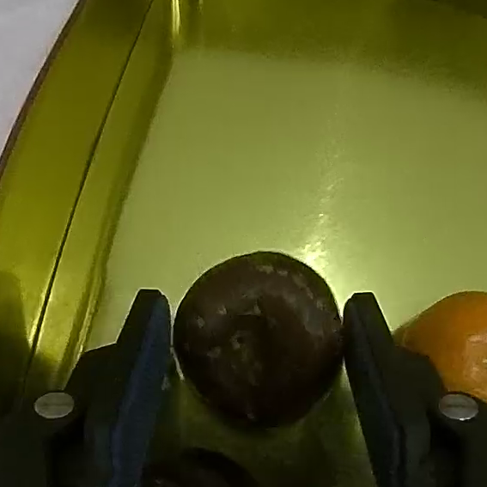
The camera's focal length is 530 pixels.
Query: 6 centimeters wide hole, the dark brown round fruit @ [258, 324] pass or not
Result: Yes
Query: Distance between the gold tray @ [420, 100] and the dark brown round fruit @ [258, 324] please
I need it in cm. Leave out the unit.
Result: 10.1
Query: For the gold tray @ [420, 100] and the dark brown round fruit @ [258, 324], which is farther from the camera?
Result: gold tray
